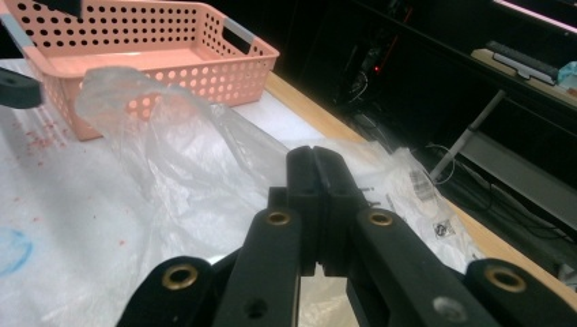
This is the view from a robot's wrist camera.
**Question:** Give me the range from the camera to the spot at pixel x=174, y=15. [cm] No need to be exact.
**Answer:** 50

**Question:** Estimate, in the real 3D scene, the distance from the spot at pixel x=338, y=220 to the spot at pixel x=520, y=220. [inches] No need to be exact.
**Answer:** 78

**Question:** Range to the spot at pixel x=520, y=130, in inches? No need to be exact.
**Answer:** 51

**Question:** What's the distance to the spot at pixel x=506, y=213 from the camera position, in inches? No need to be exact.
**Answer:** 64

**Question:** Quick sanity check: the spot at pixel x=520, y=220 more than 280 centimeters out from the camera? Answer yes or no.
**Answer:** No

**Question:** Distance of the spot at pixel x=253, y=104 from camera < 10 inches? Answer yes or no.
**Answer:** No

